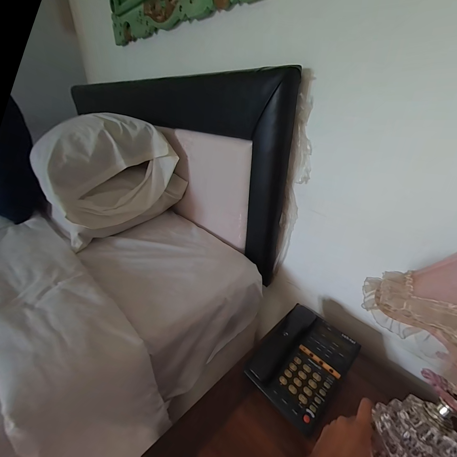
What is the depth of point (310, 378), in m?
0.458
